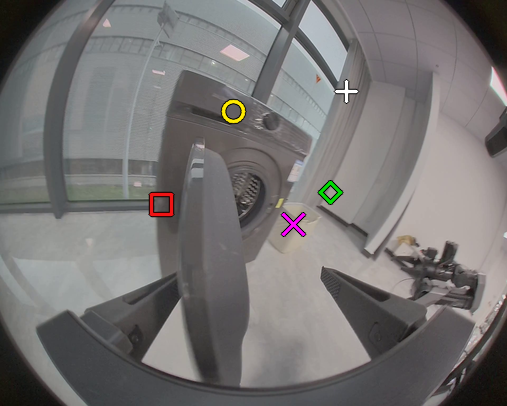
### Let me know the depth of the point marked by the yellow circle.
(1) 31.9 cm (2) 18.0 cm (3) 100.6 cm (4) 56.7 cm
1

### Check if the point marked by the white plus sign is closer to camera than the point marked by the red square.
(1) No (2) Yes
1

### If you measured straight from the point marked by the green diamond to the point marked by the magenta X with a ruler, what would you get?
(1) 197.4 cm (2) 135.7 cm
1

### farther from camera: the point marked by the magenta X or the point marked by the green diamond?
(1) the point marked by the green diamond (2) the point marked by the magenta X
1

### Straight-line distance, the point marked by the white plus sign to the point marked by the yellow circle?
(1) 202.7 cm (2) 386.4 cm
1

